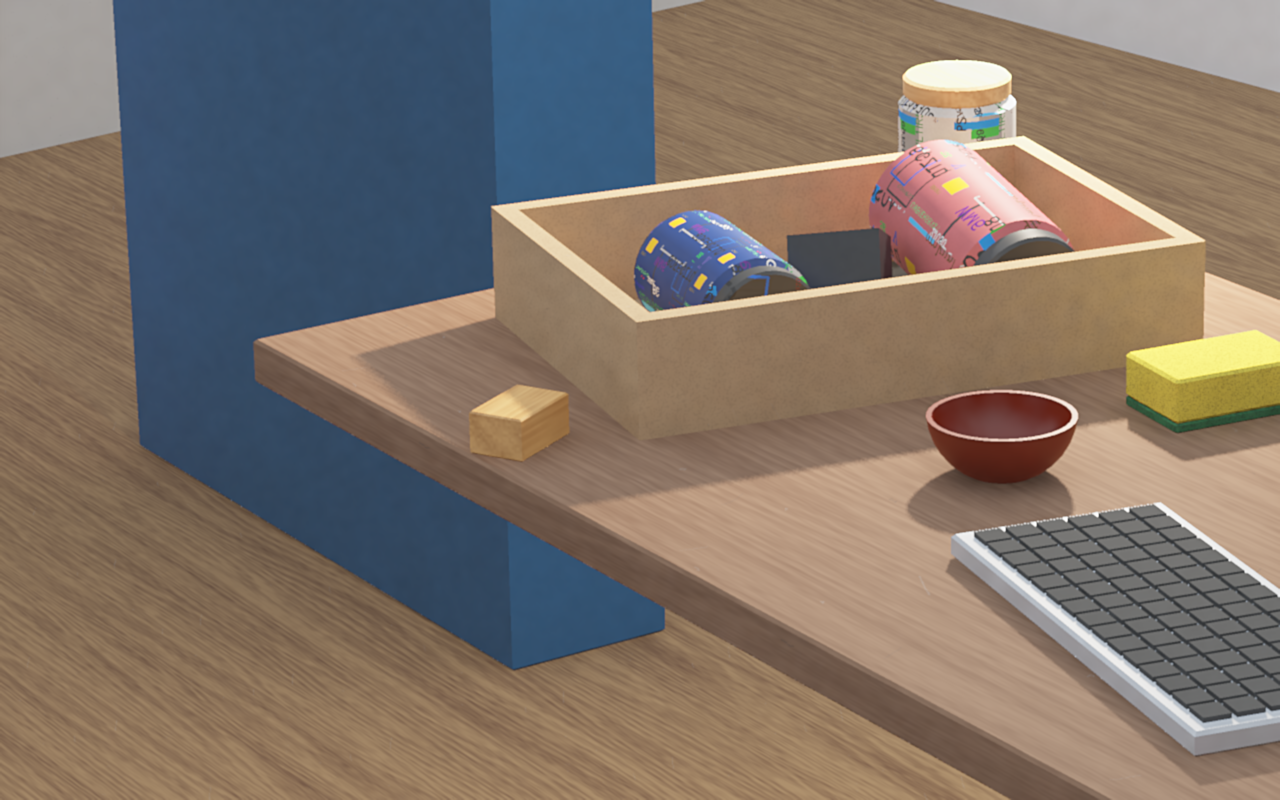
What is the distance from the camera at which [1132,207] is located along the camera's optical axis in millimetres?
2896

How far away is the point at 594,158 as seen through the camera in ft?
15.35

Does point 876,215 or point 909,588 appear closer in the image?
point 909,588

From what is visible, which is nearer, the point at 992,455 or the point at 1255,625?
the point at 1255,625

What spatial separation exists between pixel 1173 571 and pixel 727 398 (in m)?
0.38

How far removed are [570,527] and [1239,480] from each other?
1.279 ft

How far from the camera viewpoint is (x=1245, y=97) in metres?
6.86

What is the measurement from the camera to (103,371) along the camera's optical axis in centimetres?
576.1

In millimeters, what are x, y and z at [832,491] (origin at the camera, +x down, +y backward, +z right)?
(53, -2634, 112)

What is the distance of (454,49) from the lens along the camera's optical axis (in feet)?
15.22

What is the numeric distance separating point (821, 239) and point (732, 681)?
1.93 m

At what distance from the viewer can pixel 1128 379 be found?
108.49 inches

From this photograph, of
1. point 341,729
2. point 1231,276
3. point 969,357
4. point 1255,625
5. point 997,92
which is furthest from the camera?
point 1231,276

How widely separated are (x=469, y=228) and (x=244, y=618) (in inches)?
22.05

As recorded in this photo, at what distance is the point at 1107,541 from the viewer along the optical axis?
98.53 inches

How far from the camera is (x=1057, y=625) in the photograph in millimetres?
2404

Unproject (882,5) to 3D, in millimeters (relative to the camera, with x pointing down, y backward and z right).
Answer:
(-646, -7428, 397)
